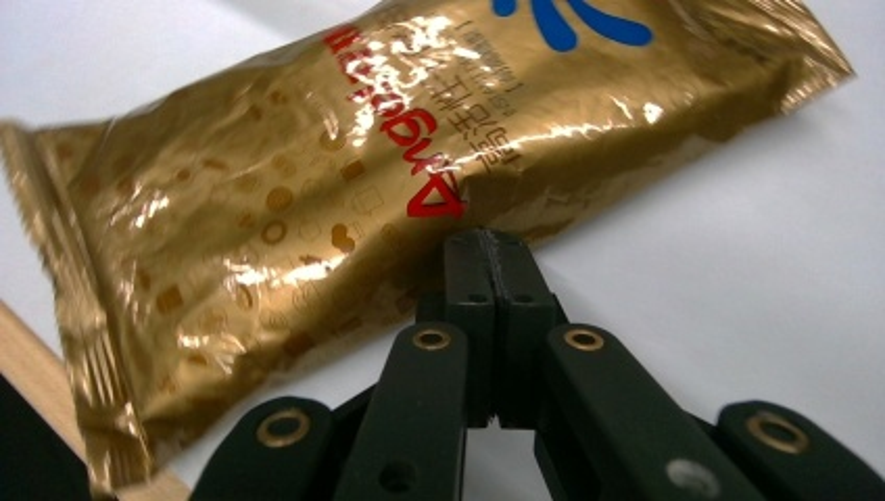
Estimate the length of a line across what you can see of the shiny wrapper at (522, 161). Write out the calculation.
Real size: about 21.0 cm
Edge pixels: (56, 308), (847, 60)
Size in the image = sqrt((847 - 56)^2 + (308 - 60)^2) = 829 px
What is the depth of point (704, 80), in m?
0.12
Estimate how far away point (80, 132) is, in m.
0.13
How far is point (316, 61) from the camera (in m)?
0.12
